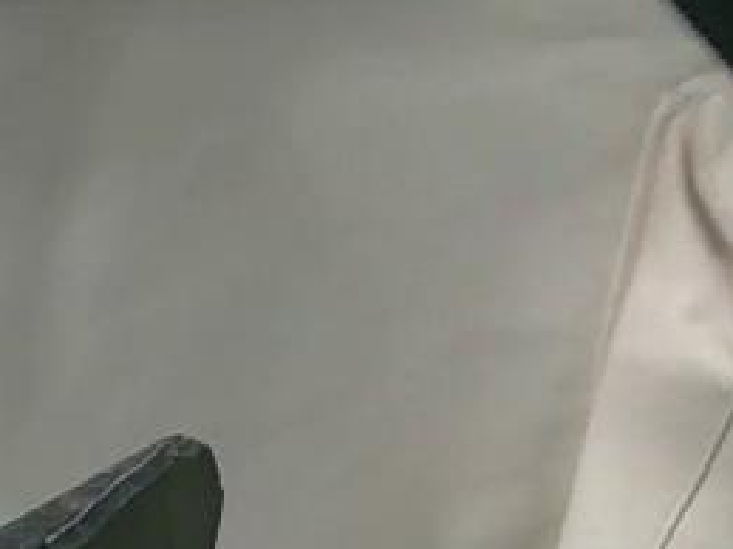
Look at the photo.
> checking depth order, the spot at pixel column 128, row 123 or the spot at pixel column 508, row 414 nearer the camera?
spot at pixel column 128, row 123
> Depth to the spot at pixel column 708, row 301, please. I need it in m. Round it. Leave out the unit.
0.18
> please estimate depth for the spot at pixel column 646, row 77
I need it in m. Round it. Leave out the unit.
0.18
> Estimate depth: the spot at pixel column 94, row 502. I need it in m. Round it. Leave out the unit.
0.12
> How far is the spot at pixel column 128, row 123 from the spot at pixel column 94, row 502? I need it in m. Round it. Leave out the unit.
0.07
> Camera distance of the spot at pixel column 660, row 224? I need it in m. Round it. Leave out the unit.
0.19
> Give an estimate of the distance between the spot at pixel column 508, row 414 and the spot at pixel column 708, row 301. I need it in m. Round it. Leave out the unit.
0.05
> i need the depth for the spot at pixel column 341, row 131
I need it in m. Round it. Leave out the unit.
0.18
